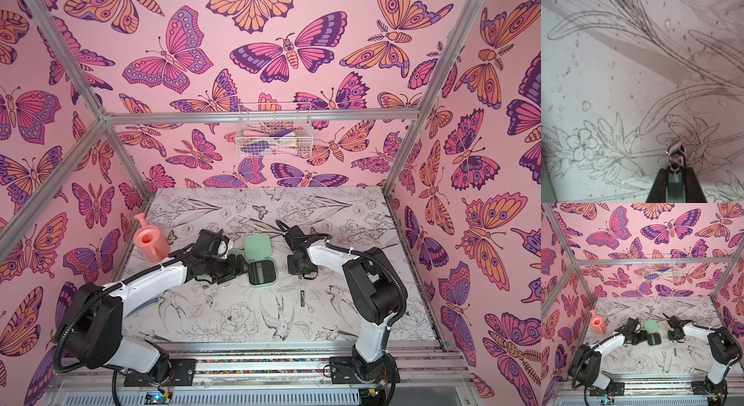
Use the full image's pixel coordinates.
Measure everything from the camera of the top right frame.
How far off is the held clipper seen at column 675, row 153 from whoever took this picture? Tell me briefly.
The held clipper seen at column 675, row 153 sits 0.092 m from the camera.
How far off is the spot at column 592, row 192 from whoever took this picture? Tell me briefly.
The spot at column 592, row 192 sits 0.120 m from the camera.
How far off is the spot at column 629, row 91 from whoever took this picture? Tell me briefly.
The spot at column 629, row 91 sits 0.095 m from the camera.
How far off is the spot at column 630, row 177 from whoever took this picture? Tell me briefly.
The spot at column 630, row 177 sits 0.109 m from the camera.
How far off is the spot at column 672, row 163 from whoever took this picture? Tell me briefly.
The spot at column 672, row 163 sits 0.090 m from the camera.
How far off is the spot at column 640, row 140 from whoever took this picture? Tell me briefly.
The spot at column 640, row 140 sits 0.101 m from the camera.
